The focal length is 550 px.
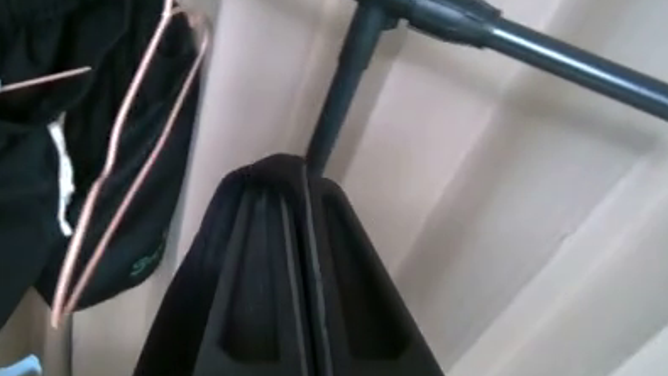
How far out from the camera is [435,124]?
2.150ft

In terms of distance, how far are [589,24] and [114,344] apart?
0.98 meters

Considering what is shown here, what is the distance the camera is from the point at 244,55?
2.107 feet

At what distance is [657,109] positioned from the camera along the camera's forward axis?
0.35 m

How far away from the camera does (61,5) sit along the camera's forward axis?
0.52 meters

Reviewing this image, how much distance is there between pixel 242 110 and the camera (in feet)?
2.27

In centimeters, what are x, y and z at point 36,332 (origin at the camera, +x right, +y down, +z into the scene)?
(-66.0, 32.1, 113.2)

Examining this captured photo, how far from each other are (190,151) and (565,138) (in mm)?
439

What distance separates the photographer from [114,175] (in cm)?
64.8

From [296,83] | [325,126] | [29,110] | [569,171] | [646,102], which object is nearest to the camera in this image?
[646,102]

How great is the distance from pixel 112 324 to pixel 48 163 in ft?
1.92

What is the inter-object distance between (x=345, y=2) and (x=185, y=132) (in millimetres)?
254

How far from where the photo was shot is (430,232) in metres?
0.75

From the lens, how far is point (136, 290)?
986 mm

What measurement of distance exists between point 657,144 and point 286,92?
38.9 cm

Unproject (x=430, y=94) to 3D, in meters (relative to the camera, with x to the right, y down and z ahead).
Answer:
(0.100, -0.100, 0.615)

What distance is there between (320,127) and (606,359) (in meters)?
0.51

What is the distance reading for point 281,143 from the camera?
743 mm

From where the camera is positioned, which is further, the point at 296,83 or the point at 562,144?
the point at 296,83

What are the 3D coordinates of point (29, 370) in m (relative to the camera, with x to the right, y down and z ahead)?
(-0.758, 0.455, 1.265)

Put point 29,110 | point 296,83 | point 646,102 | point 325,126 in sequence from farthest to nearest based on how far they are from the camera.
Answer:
point 296,83 > point 29,110 > point 325,126 > point 646,102

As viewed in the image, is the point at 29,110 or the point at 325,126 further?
the point at 29,110
